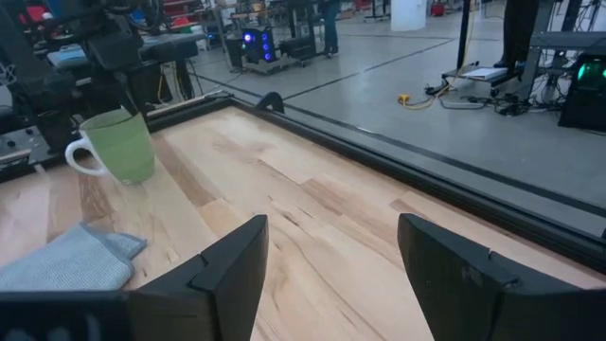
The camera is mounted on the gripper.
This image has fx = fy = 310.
Q1. How far to the side of the end effector does the green mug at (116, 140) lie?
A. right by 11 inches
B. left by 11 inches
A1. B. left by 11 inches

Q2. How far must you still advance to be level with the green mug at (116, 140)?
A. 13 inches
B. 21 inches
A2. A. 13 inches

